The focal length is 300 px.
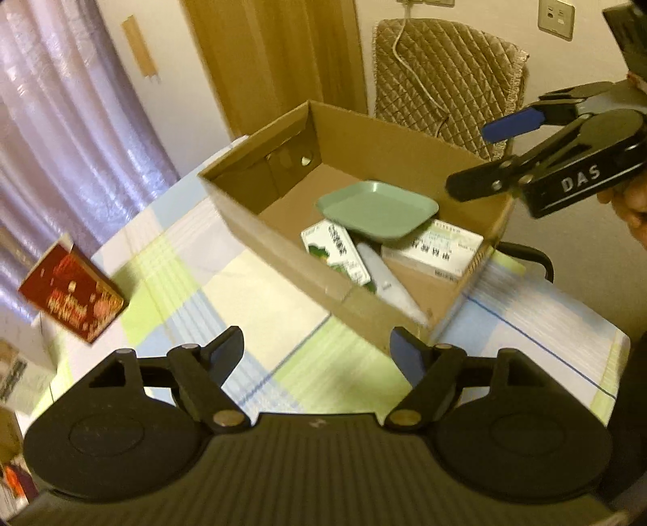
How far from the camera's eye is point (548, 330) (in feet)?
0.927

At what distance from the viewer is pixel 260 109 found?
2.173 ft

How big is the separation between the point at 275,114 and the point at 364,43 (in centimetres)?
39.1

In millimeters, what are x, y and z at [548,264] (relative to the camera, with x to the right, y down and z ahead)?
(370, 10, 380)

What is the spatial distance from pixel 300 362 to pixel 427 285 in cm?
18.0

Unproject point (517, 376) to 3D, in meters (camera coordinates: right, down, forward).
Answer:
(0.062, 0.037, 0.073)

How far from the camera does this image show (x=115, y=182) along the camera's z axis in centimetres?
118.6

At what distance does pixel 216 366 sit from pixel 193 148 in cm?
98.5

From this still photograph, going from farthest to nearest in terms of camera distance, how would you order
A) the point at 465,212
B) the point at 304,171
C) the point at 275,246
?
the point at 304,171, the point at 465,212, the point at 275,246

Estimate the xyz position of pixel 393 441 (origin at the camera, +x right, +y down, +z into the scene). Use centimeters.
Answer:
(1.5, 3.7, 5.2)

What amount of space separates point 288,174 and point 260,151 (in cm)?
8.0

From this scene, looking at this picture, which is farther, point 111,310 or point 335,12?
point 335,12

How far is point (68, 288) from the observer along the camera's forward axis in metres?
0.319

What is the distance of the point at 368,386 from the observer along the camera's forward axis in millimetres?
303

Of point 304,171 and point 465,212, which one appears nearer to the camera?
point 465,212

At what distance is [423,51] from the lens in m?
0.597

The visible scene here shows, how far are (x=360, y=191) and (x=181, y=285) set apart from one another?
1.018 feet

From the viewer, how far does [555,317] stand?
0.947 ft

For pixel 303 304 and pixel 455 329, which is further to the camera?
pixel 303 304

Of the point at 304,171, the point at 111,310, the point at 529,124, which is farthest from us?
the point at 304,171

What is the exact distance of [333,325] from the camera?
1.159ft

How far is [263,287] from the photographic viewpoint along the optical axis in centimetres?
40.3

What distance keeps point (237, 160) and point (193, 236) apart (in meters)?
0.169
